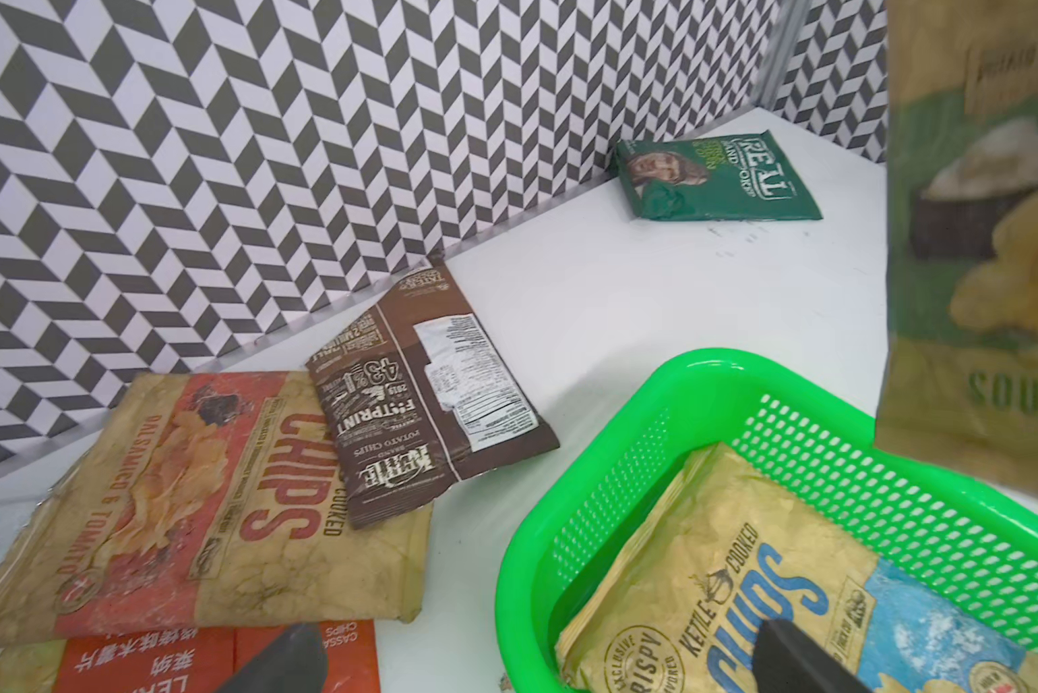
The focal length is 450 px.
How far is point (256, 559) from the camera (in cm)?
29.7
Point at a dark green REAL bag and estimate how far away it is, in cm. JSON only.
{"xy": [713, 176], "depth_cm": 59.3}
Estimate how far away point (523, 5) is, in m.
0.43
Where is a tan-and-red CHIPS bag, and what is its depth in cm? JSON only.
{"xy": [216, 502], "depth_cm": 32.7}
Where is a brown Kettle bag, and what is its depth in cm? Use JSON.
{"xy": [426, 397], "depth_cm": 38.2}
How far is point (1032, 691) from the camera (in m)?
0.26
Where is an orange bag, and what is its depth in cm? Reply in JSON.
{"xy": [182, 684], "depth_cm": 27.5}
